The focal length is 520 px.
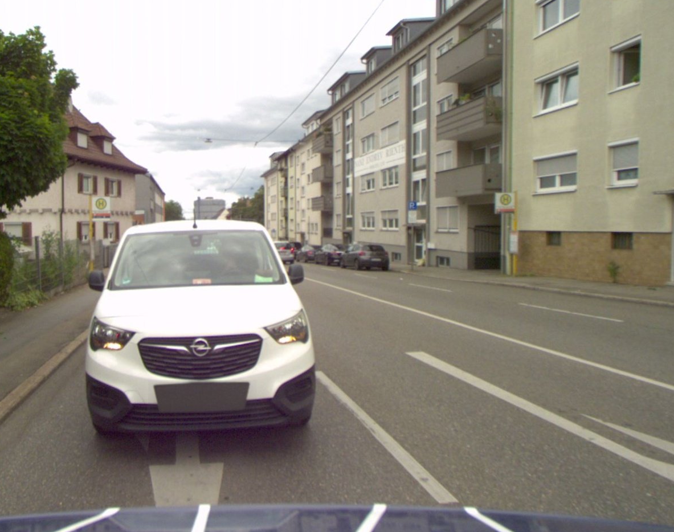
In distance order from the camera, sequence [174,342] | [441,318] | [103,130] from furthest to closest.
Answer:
[103,130], [441,318], [174,342]

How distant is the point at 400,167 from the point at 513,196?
12.4 metres

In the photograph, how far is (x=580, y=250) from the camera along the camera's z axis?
65.4 feet

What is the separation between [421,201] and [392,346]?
2391 centimetres

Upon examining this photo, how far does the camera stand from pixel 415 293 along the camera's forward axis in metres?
16.6

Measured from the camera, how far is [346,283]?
752 inches

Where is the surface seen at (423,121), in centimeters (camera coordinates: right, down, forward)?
(438, -821, 3130)

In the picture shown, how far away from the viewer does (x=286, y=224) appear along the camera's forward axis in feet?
229

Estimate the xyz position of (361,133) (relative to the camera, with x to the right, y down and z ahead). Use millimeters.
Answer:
(1333, -9965, 40343)

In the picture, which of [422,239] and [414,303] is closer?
[414,303]

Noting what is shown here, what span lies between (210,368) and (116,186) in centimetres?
3261

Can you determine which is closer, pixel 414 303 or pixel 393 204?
pixel 414 303

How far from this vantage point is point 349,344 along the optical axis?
8.35 m

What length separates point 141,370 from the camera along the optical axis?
3.25 meters

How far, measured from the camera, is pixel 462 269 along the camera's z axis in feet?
89.2

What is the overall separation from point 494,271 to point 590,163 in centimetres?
777

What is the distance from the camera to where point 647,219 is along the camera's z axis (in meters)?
17.4

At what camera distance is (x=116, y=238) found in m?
32.6

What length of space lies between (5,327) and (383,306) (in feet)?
27.2

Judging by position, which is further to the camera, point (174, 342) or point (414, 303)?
point (414, 303)

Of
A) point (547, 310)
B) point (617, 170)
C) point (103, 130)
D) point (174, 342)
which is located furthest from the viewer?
point (103, 130)

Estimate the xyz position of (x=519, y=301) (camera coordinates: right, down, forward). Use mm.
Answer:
(4484, 886, 15391)

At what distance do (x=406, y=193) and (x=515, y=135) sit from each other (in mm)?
10535
